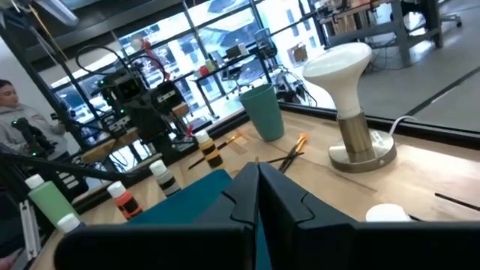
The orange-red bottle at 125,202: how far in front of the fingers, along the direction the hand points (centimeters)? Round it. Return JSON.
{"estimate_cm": 29}
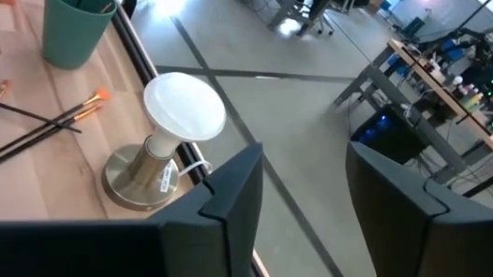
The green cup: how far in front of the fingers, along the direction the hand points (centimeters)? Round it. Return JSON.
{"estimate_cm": 34}
